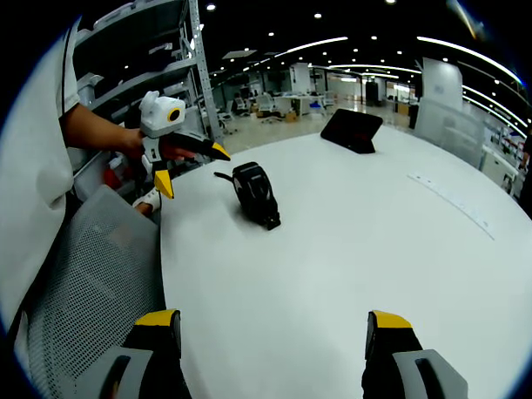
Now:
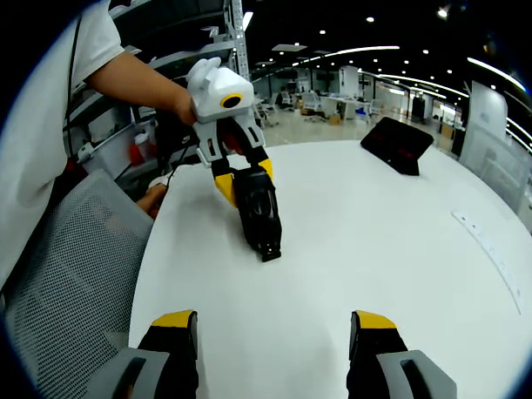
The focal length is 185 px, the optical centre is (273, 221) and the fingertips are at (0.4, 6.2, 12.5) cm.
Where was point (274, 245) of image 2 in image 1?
[274, 216]
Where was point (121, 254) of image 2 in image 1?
[137, 257]
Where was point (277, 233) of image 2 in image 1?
[274, 208]
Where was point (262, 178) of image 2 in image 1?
[257, 169]
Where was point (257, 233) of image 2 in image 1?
[260, 210]
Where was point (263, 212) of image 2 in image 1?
[264, 191]
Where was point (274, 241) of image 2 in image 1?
[274, 213]
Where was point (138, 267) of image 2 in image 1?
[154, 267]
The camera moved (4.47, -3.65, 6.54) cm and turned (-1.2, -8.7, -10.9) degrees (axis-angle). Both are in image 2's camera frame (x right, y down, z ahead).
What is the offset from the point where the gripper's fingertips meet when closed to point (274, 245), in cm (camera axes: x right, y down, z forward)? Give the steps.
In image 1: (274, 216)
Lens distortion: small
Without the rotation = (274, 216) rotated by (1.2, 8.7, 10.9) degrees = (303, 215)
Shift in y = 215 - 245 = -30 px
Pixels from centre = 215 - 221 = -6 px
Depth = (focal length * move down - pixels from centre * move ahead) / shift = (185 * (-3.65) - (-6) * 6.54) / (-30) = (-675.25 - (-39.24)) / (-30) = -636.01 / (-30) = 21.2 cm
Right of the camera = (x - centre x) * depth / focal length = (274 - 273) * 21.2 / 185 = 0.1 cm
Down from the camera = (y - centre y) * depth / focal length = (245 - 221) * 21.2 / 185 = 2.8 cm
From the fingertips = (right, down, depth) - fingertips = (0.1, 2.8, 21.2) - (0.4, 6.2, 12.5) = (-0.3, -3.4, 8.7) cm
Between the fingers? no
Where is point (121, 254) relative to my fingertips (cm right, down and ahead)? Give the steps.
In image 1: (137, 257)
Lens distortion: too large to triangulate
Depth by eye: about 21.1 cm
Right of the camera: about -23.7 cm
Down from the camera: about 5.2 cm
From the fingertips = (right, down, depth) - fingertips = (-23.7, 5.2, 21.1) - (0.4, 6.2, 12.5) = (-24.1, -1.0, 8.6) cm
Between the fingers? no
